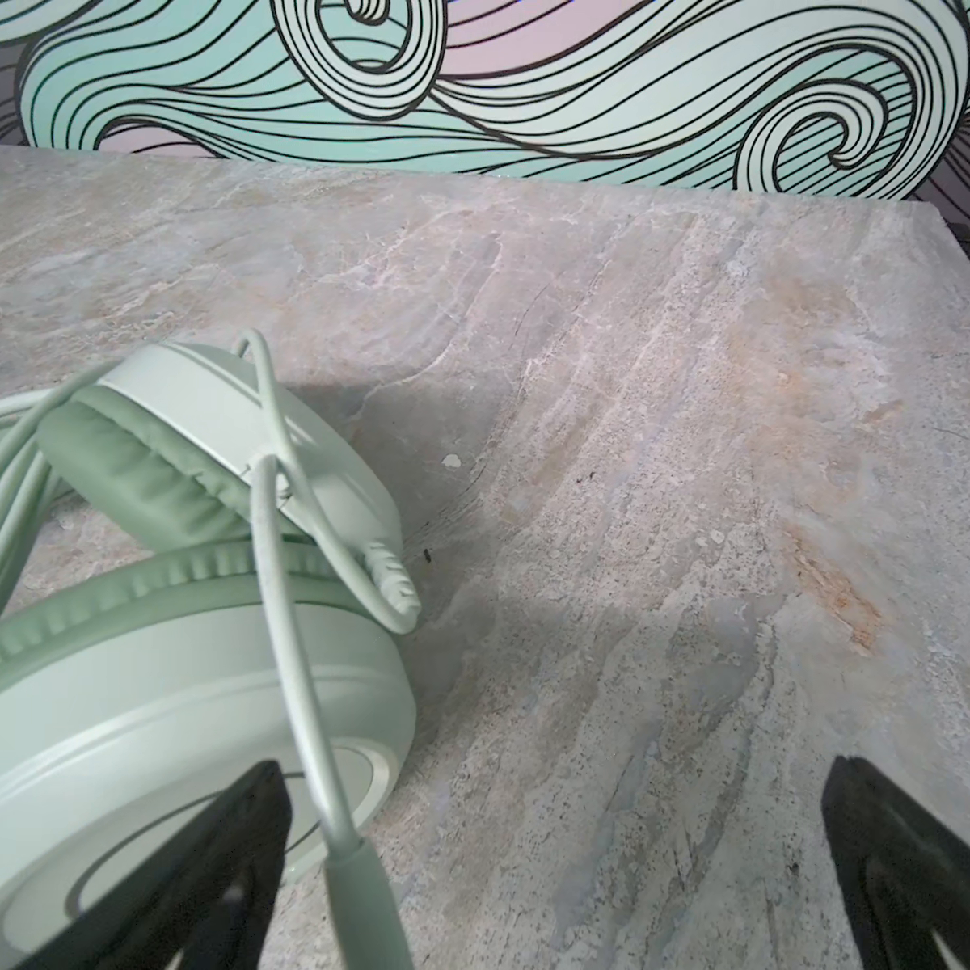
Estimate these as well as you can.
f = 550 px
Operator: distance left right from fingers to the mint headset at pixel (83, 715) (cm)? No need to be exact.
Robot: 8 centimetres left
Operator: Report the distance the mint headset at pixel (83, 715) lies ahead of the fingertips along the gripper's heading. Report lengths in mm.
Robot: roughly 9 millimetres
